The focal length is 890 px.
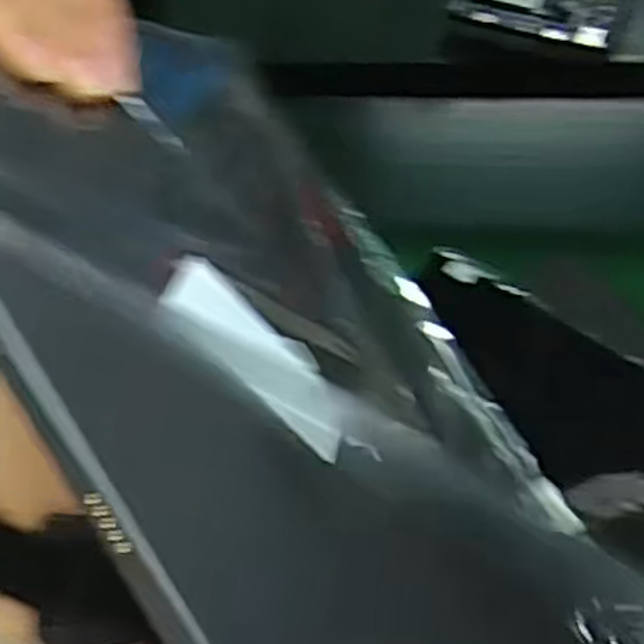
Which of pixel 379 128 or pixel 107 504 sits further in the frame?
pixel 379 128

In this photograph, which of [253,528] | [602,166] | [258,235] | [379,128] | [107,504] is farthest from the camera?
[379,128]

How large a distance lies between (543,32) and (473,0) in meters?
0.100

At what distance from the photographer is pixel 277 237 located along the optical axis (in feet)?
0.903

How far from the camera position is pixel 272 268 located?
10.52 inches

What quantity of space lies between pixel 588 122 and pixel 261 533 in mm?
971

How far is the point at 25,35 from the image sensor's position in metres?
0.208

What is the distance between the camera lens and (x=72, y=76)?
0.708 ft

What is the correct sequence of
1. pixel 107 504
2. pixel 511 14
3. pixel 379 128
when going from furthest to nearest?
pixel 379 128 > pixel 511 14 > pixel 107 504

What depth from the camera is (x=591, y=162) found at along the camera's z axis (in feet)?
3.506

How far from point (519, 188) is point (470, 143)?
8.5 cm

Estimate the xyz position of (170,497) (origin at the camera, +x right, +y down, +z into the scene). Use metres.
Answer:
(-0.029, 0.034, 0.173)

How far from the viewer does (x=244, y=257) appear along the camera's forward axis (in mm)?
263

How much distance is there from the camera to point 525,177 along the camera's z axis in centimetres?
112.5

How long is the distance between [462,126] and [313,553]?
1009 millimetres

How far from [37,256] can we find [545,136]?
1.002m

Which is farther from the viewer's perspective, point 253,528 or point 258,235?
point 258,235

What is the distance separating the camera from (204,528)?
175 mm

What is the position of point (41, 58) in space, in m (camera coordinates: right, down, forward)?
(-0.067, -0.063, 0.210)

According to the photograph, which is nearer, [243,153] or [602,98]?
[243,153]

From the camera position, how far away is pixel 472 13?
3.074 ft

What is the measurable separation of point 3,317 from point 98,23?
4.20 inches

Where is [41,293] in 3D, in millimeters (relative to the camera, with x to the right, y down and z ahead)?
(-53, -5, 166)
